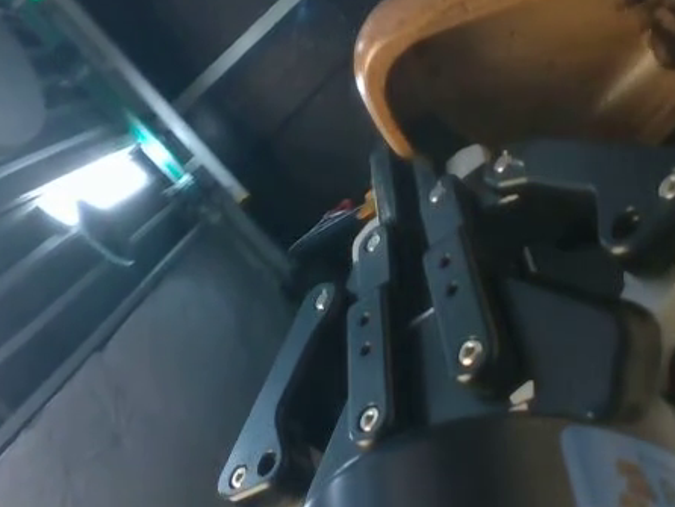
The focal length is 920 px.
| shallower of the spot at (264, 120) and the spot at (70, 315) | The spot at (70, 315). |
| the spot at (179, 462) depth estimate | 301 cm. |
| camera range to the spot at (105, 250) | 358 cm. |
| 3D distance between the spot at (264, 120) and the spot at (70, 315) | 196 cm. |
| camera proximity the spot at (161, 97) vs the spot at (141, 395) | The spot at (141, 395). |
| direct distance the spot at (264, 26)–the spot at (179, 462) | 237 cm. |
